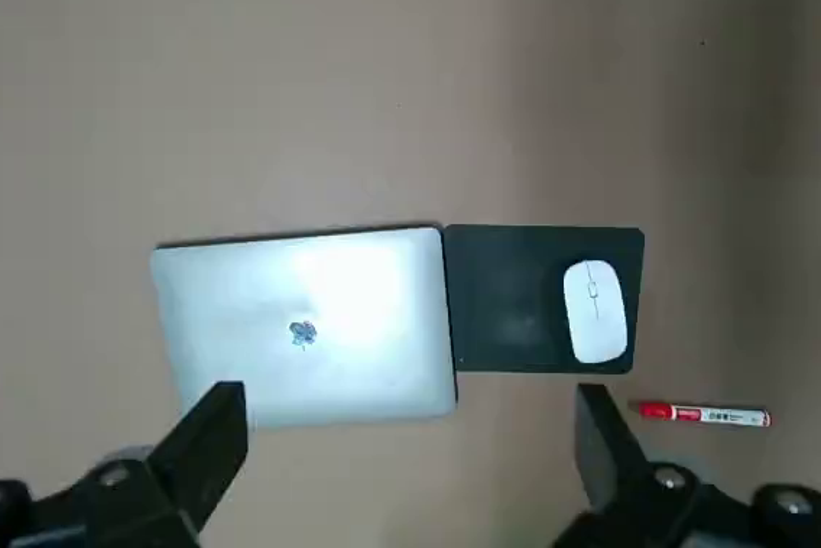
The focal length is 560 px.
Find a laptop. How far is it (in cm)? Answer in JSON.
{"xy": [328, 323], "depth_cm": 59.6}
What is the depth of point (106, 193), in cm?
57.9
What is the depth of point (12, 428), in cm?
63.5
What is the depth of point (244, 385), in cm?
61.2
